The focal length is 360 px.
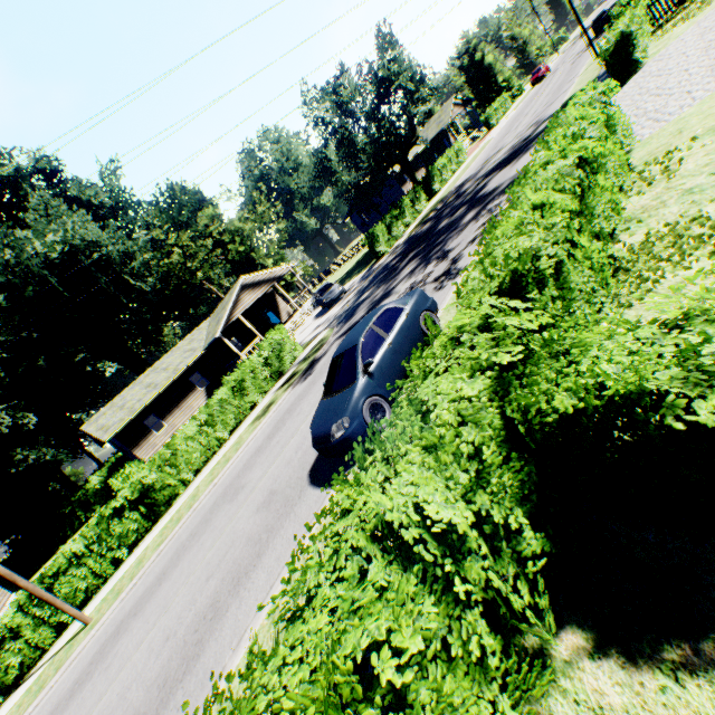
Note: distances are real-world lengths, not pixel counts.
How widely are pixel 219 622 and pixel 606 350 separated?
25.7ft

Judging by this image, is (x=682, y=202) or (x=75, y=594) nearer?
(x=682, y=202)

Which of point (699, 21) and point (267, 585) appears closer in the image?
point (267, 585)

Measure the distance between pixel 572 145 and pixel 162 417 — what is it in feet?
106

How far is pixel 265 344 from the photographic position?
20.4 meters

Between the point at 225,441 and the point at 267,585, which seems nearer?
the point at 267,585

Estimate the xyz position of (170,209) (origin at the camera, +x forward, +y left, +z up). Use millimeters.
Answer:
(46750, 24471, 19357)

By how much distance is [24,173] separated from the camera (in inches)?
1742

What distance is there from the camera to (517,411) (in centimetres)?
345

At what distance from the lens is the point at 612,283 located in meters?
5.91

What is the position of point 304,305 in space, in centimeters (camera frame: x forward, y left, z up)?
(3484, 517, 506)

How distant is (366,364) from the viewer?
25.0 feet

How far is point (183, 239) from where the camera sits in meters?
44.5

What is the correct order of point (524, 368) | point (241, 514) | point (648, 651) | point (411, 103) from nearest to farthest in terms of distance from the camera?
point (648, 651), point (524, 368), point (241, 514), point (411, 103)

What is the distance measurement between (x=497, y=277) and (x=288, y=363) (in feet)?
58.7

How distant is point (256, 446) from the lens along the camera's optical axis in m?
13.9

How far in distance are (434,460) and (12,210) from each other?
62.6 metres

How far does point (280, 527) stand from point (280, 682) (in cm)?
590

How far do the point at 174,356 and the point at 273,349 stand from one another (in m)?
17.6

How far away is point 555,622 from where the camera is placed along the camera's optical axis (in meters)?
3.11

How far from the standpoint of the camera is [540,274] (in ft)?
15.0

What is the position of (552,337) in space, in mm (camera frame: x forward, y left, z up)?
(3723, -2030, 204)

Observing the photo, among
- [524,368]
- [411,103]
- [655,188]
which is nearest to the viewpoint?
[524,368]
